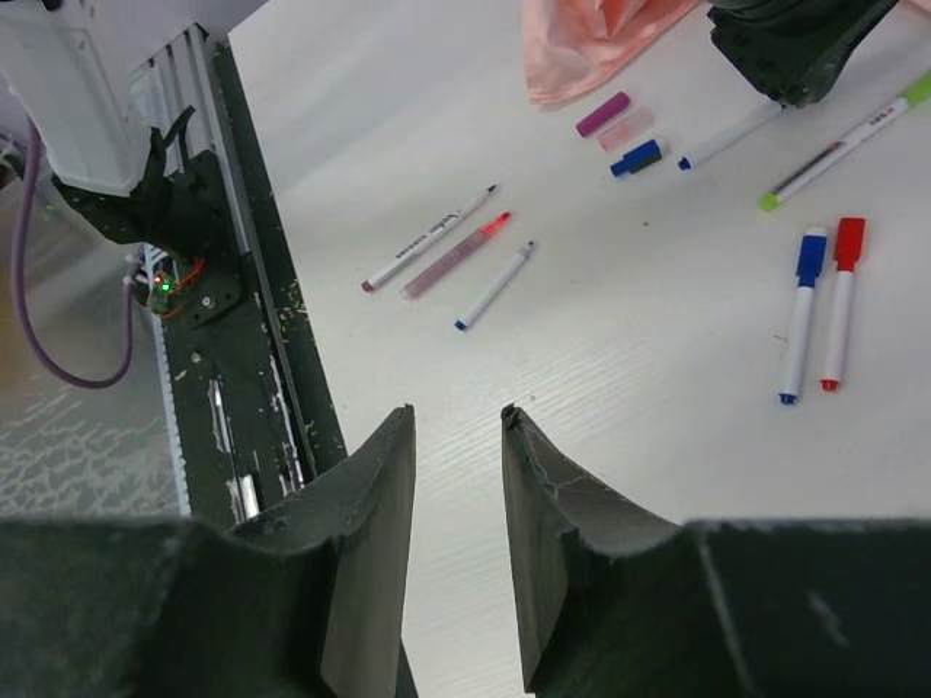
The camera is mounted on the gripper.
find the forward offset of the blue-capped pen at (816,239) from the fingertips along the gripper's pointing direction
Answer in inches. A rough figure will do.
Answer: 7 in
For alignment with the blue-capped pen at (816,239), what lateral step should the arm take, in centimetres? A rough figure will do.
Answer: Right: 22 cm
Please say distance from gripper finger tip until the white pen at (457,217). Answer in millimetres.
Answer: 326 mm
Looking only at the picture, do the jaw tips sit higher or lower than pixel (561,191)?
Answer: Lower
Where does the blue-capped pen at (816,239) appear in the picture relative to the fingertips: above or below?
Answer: Above
